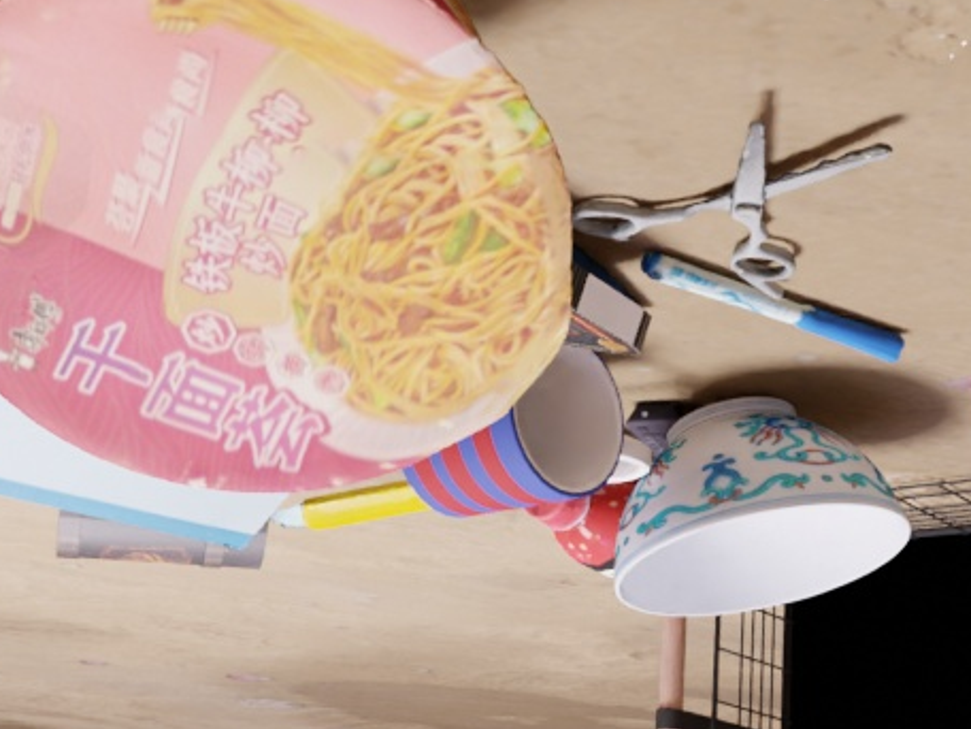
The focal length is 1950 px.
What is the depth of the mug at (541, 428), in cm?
90.2
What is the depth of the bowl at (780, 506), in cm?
95.2
